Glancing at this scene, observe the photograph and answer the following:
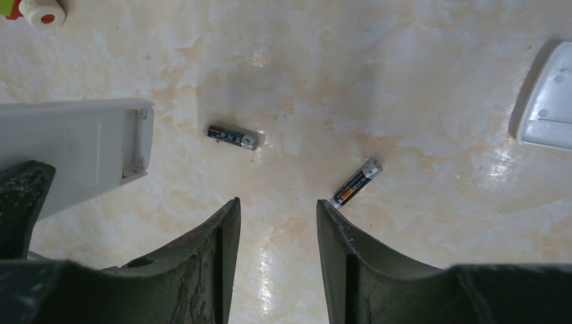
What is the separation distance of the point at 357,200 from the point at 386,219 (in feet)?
0.077

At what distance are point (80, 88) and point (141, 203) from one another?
124mm

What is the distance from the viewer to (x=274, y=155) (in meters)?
0.216

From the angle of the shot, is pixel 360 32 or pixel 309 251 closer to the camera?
pixel 360 32

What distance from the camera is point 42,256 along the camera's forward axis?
0.440 m

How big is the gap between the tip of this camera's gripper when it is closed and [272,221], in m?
0.094

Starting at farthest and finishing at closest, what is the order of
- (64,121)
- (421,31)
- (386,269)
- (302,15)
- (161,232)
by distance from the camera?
(161,232)
(302,15)
(421,31)
(64,121)
(386,269)

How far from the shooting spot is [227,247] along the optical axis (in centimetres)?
10.8

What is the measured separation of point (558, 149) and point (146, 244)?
13.94 inches

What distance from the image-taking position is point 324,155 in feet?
0.657

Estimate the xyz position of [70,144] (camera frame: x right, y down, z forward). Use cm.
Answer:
(-10.2, -0.9, 13.7)

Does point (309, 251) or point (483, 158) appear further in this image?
point (309, 251)

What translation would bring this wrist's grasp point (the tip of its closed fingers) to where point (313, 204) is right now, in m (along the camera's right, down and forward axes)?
(0.025, 0.010, 0.069)

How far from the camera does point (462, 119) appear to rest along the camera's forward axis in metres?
0.160

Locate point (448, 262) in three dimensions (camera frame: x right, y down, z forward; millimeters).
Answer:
(108, 65, 193)

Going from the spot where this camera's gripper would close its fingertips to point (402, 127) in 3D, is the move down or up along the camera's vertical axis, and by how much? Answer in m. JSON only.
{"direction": "up", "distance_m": 0.042}

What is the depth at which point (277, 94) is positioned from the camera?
198mm

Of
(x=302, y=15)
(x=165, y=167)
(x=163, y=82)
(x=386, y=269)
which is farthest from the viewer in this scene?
(x=165, y=167)

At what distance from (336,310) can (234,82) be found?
6.44 inches

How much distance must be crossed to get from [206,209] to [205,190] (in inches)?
0.80

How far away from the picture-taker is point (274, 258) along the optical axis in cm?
25.3

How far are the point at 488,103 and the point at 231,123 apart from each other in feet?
0.536

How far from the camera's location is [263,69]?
195 millimetres

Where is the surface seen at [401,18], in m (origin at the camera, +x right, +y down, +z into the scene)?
(0.061, -0.078, 0.154)

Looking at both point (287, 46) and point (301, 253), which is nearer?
point (287, 46)

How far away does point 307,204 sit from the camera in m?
0.220

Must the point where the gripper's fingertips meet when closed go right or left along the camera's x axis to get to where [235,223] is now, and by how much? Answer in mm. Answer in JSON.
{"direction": "left", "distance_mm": 18}
